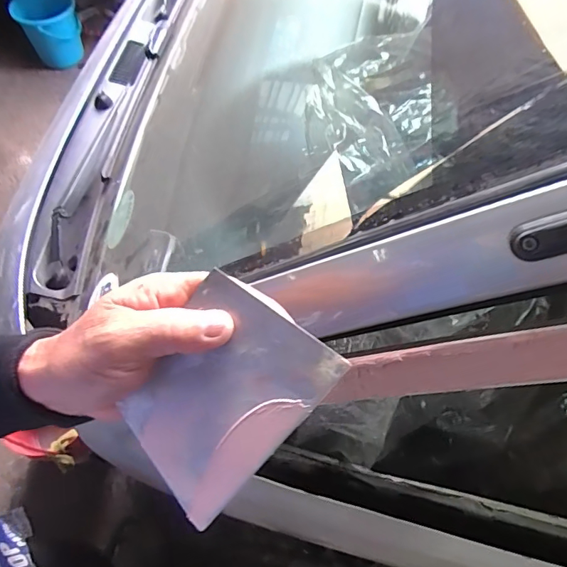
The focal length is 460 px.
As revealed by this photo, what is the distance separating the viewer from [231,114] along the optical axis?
0.72 meters

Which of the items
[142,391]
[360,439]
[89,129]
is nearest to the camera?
[142,391]

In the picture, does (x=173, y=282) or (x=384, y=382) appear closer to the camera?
(x=173, y=282)

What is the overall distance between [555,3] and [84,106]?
198.2 centimetres

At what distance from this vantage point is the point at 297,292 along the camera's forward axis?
33.5cm

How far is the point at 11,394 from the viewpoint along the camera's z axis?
271 mm

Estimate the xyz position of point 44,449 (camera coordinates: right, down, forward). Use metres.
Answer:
(-0.720, 0.500, 1.381)

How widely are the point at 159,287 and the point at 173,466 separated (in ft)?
0.32

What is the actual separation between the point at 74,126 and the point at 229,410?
0.69 m

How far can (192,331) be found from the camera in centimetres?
23.1

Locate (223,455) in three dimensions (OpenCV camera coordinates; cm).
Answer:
(-3.1, 9.0, 24.3)

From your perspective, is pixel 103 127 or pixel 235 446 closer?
pixel 235 446

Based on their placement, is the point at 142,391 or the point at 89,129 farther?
the point at 89,129

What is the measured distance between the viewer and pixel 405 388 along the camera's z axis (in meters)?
0.30

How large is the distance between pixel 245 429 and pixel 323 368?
0.175 feet

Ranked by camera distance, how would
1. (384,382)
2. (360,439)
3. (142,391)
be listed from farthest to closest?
(360,439), (384,382), (142,391)

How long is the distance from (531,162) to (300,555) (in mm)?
1585

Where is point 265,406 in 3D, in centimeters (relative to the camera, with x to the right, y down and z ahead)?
(-0.9, 6.3, 23.6)

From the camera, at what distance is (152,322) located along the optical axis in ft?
0.76

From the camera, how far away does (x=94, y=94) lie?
0.77 metres

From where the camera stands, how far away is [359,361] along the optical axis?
0.29 m

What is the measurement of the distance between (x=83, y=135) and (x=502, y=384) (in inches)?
28.36

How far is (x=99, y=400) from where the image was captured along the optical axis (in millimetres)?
244
